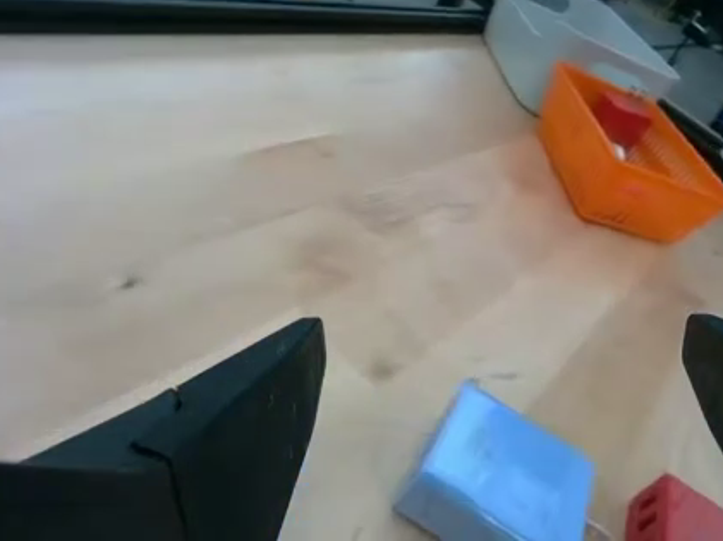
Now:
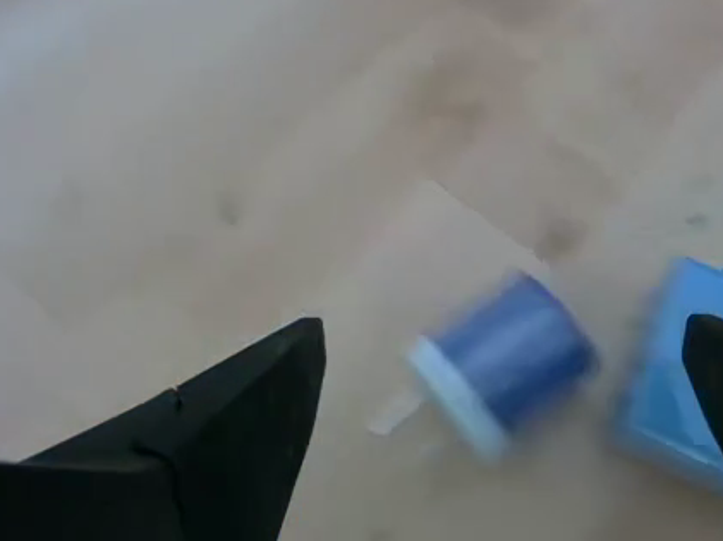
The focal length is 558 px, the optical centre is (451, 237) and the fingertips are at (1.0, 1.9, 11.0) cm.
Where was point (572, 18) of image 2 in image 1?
[413, 241]
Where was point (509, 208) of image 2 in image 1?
[349, 341]
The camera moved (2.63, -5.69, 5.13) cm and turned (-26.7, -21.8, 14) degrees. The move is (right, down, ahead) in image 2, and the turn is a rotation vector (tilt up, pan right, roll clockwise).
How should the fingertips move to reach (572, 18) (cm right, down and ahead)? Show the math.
Same point in image 1: (413, 241)
Lens distortion: small
With the camera's turn undone = (413, 241) rotated by (26.7, 21.8, -14) degrees = (608, -65)
Disparity in y = -65 - 18 = -83 px
Pixels from centre = -65 - 237 = -302 px
Depth = (focal length * move down - pixels from centre * move ahead) / disparity = (558 * (-5.69) - (-302) * 5.13) / (-83) = (-3175.02 - (-1549.26)) / (-83) = -1625.76 / (-83) = 19.6 cm
Right of the camera = (x - centre x) * depth / focal length = (572 - 451) * 19.6 / 558 = 4.3 cm
Down from the camera = (y - centre y) * depth / focal length = (18 - 237) * 19.6 / 558 = -7.7 cm
Offset = (right, down, depth) - fingertips = (4.3, -7.7, 19.6) - (1.0, 1.9, 11.0) = (3.3, -9.6, 8.6) cm
Would closing now pinch that exact spot? no
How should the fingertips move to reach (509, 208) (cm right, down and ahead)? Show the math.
Same point in image 1: (349, 341)
Lens distortion: small
With the camera's turn undone = (349, 341) rotated by (26.7, 21.8, -14) degrees = (562, 70)
Disparity in y = 70 - 208 = -138 px
Pixels from centre = 70 - 237 = -167 px
Depth = (focal length * move down - pixels from centre * move ahead) / disparity = (558 * (-5.69) - (-167) * 5.13) / (-138) = (-3175.02 - (-856.71)) / (-138) = -2318.31 / (-138) = 16.8 cm
Right of the camera = (x - centre x) * depth / focal length = (509 - 451) * 16.8 / 558 = 1.7 cm
Down from the camera = (y - centre y) * depth / focal length = (208 - 237) * 16.8 / 558 = -0.9 cm
Offset = (right, down, depth) - fingertips = (1.7, -0.9, 16.8) - (1.0, 1.9, 11.0) = (0.7, -2.8, 5.8) cm
Would closing now pinch that exact spot? no
